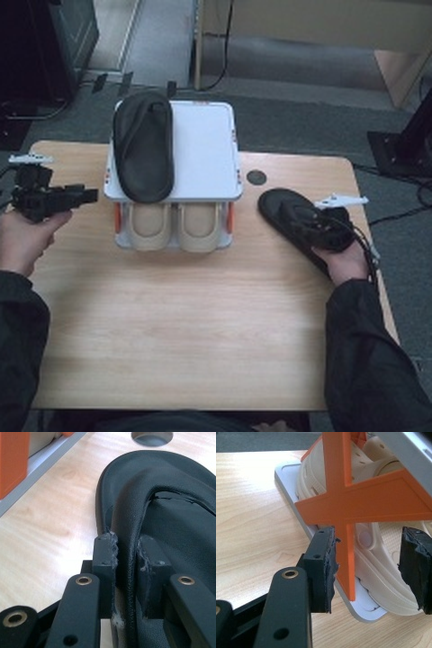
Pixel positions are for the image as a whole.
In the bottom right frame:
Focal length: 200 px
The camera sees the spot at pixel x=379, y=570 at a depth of 19.3 cm.
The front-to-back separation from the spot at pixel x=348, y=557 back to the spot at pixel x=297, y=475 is 9.2 cm.
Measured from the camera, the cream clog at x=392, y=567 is 18.3 cm away.
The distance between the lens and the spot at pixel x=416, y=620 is 22.6 cm.
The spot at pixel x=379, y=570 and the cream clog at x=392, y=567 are 1.5 cm apart.
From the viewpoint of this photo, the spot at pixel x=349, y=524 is 16.8 cm away.
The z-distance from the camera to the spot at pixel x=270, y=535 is 24.7 cm.
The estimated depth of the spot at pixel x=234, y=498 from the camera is 26.5 cm.
